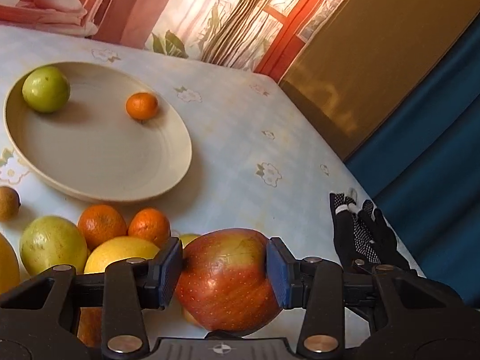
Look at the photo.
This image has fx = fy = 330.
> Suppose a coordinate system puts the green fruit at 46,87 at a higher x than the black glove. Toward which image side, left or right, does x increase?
left
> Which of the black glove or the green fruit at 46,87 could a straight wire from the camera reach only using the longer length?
the black glove
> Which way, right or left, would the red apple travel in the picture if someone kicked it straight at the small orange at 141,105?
left
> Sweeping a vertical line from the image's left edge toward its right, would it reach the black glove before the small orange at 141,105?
no
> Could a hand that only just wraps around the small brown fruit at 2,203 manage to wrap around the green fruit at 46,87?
no
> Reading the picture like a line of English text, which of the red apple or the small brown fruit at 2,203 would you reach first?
the small brown fruit
